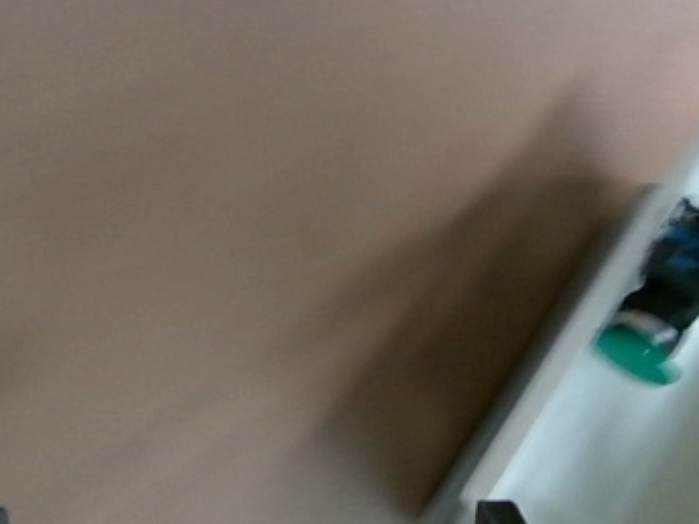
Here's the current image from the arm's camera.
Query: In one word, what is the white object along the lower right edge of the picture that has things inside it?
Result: Container
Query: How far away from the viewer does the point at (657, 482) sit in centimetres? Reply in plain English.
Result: Seen from the camera, the point at (657, 482) lies at a depth of 46.3 centimeters.
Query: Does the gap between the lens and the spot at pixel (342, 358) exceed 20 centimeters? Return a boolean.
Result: True
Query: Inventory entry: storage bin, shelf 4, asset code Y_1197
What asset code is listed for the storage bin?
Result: The asset code listed for the storage bin is Y_1197.
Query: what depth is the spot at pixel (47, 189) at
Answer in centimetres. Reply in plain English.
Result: The spot at pixel (47, 189) lies at roughly 23.4 centimeters from the camera.
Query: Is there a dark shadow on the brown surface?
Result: Yes, there is.
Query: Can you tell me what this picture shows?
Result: It is a blurry view of a plain brown surface with a shadow on it, beside a white tray-like container holding a dark item with a round green end.
